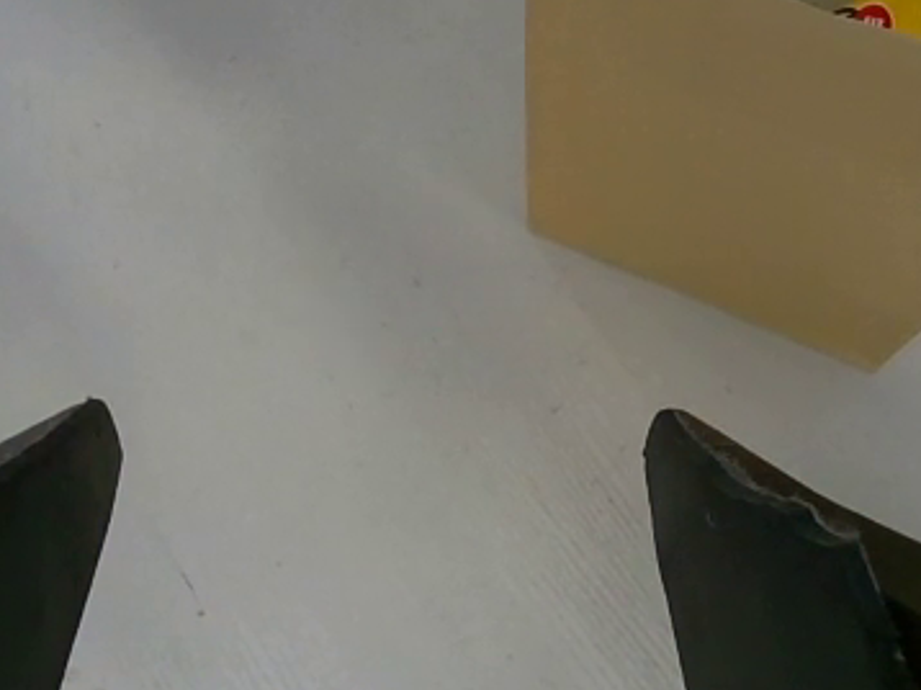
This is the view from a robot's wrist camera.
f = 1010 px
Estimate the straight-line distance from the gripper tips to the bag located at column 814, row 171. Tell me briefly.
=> Looks like 184 millimeters.
